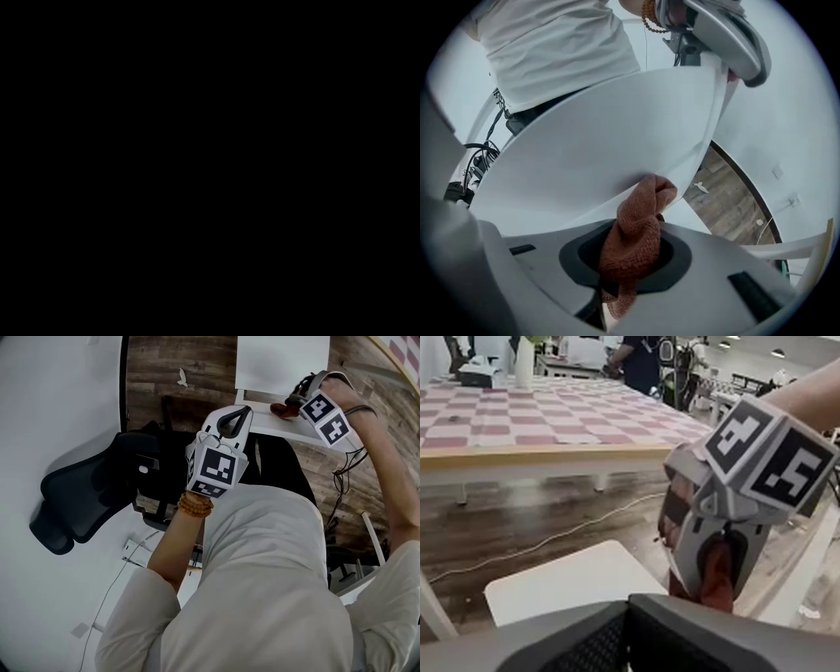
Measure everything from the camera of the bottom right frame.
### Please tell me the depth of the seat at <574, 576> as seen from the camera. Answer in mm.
594 mm

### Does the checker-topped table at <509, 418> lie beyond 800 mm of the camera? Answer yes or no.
No

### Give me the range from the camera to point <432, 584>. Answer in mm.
830 mm

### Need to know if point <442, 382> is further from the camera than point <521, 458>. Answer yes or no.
Yes

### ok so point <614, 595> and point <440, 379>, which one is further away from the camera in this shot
Point <440, 379>

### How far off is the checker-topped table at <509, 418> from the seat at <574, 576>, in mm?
410 mm

